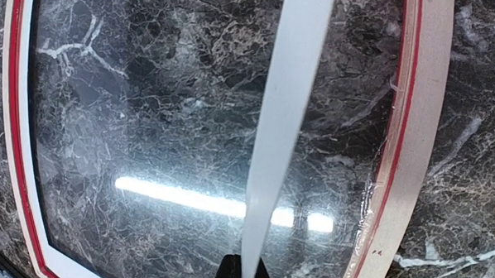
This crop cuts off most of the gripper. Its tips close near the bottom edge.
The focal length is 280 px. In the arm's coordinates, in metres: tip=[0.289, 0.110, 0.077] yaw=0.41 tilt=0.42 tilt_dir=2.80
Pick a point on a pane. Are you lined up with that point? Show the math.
Pane: pixel (157, 15)
Where the gripper would land: (278, 196)
Gap right in the image ≈ -0.074 m
Gap up in the image ≈ 0.105 m
Image right, in the arm's axes = (cos(yaw), sin(yaw)) = (cos(0.41), sin(0.41)) = (0.917, 0.399)
Image up, in the arm's axes = (-sin(yaw), cos(yaw)) = (-0.399, 0.917)
Move = gap right × image right + gap up × image up = -0.074 × (0.917, 0.399) + 0.105 × (-0.399, 0.917) = (-0.110, 0.067) m
Goal = tip + move = (0.289, 0.110) + (-0.110, 0.067) = (0.179, 0.177) m
Distance to move = √((-0.110)² + 0.067²) = 0.129 m
Lined up (within 0.02 m)? 0.129 ≥ 0.02, so no
